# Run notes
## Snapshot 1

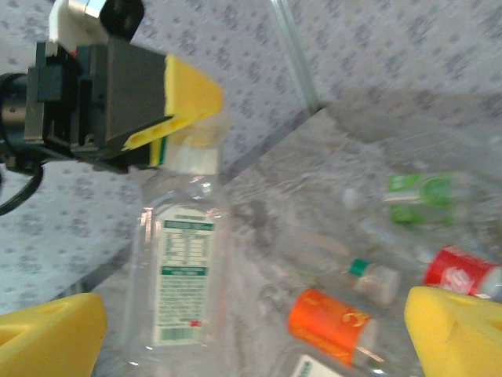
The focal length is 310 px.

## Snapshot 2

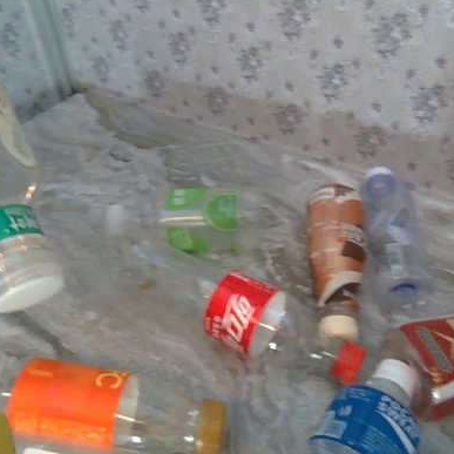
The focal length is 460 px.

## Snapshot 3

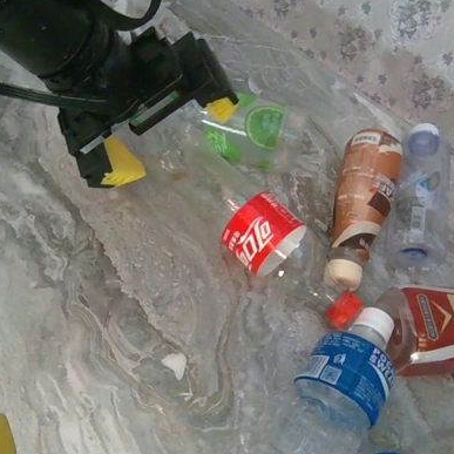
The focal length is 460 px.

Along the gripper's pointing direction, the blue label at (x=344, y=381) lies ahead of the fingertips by 7.0 inches.
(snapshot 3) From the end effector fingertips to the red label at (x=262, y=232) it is 11.4 inches.
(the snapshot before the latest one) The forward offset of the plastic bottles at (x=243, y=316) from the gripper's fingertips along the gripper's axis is 9.4 inches.
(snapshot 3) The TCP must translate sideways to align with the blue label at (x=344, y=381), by 3.0 inches to the right.
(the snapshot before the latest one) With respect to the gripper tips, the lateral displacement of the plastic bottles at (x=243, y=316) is 0.3 inches to the right.
